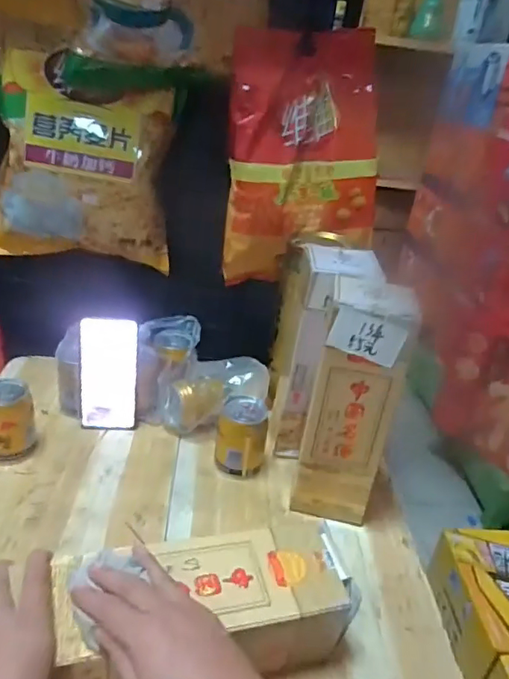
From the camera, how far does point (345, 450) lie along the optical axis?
589mm

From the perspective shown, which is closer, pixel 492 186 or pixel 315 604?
pixel 315 604

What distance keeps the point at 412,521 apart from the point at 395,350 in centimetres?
130.9

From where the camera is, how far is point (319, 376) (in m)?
0.557

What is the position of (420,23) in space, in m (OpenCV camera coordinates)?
(0.648, -1.233, 2.044)

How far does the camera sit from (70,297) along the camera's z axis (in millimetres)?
871

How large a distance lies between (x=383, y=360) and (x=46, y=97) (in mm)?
569

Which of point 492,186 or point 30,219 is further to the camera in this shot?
point 492,186

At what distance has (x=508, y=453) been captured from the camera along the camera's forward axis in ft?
4.498

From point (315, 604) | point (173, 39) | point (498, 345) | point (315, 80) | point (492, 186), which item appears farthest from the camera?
point (492, 186)

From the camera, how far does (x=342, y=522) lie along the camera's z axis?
0.643 meters

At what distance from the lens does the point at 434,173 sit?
6.584 feet

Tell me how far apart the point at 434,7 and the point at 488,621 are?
2082mm

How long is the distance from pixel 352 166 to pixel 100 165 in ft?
1.199

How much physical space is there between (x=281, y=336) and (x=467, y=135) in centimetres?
140.2

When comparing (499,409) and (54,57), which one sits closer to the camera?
(54,57)

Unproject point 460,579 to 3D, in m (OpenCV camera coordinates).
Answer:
(0.414, 0.481, 1.050)

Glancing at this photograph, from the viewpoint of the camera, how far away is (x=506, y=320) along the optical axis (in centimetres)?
130.6

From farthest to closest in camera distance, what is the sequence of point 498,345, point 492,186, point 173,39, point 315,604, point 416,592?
1. point 492,186
2. point 498,345
3. point 173,39
4. point 416,592
5. point 315,604

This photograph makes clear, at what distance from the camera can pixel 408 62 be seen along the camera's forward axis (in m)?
2.124

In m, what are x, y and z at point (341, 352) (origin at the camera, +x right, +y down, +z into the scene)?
(0.089, 0.013, 0.538)

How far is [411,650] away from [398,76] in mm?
2211

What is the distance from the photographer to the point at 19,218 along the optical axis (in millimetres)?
772
